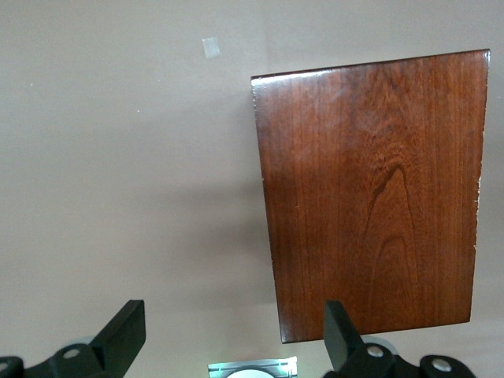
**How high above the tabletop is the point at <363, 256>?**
Its height is 0.207 m.

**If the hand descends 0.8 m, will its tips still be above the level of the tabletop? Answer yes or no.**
No.

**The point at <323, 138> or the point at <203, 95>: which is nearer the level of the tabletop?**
The point at <203, 95> is lower.

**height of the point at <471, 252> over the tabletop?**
Its height is 0.205 m.

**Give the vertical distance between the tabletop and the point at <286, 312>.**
Its height is 0.209 m.

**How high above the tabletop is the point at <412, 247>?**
It's 0.206 m up.

